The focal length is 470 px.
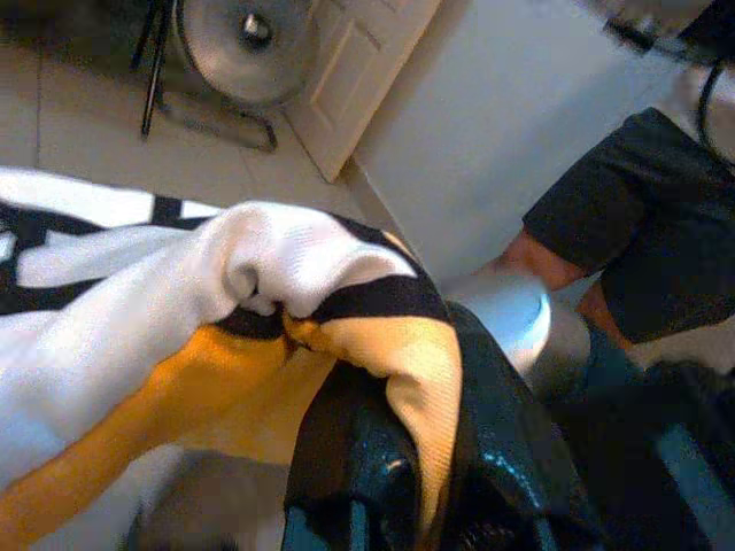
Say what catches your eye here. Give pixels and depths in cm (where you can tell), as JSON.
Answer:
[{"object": "fan", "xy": [247, 36]}, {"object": "person", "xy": [620, 253]}, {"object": "cloth", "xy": [288, 323], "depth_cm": 7.5}]

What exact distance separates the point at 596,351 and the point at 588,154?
612 mm

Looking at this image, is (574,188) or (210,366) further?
(574,188)

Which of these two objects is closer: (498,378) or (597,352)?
(498,378)

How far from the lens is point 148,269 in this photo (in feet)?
0.246

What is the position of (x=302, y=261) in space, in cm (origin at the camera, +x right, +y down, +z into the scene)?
(-1.0, -0.2, 6.9)

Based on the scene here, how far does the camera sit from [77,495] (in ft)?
0.259

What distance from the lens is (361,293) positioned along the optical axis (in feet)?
0.221

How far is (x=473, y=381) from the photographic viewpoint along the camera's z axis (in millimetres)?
64

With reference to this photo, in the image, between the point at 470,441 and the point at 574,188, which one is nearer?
the point at 470,441

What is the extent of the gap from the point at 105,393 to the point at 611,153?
861mm

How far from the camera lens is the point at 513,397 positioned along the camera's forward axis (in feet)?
0.209

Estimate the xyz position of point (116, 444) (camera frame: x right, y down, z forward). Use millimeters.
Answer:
(-42, 28, 77)

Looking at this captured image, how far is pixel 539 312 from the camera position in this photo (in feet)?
0.917

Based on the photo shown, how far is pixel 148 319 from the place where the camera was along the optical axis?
0.071 metres

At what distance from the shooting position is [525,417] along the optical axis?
62 mm
